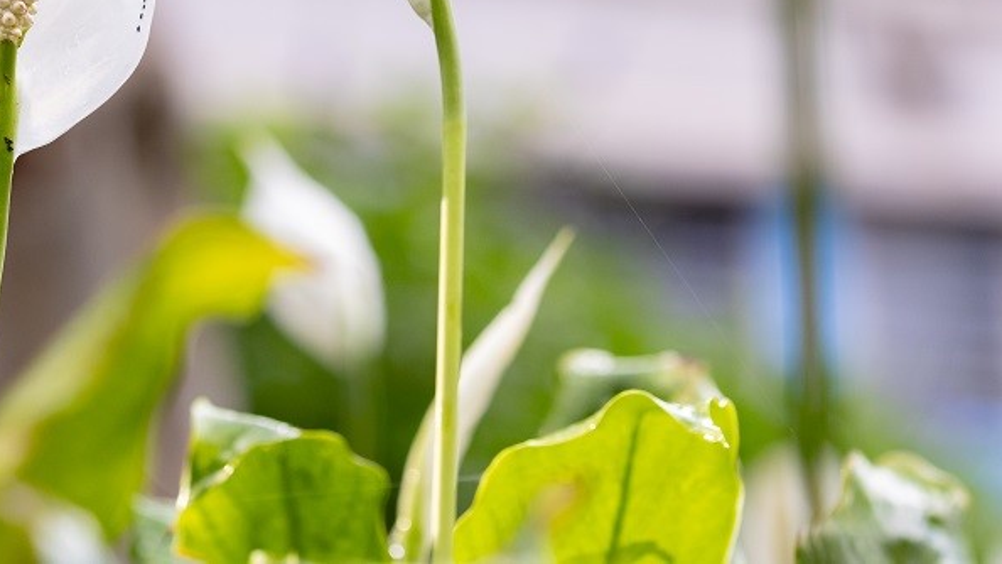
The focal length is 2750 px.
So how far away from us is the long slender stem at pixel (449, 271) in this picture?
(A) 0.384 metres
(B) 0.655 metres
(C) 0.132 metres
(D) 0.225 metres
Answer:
B
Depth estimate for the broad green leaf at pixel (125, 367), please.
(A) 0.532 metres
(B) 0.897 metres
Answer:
A
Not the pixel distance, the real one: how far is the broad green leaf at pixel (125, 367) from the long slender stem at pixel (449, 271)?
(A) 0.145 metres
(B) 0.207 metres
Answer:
A
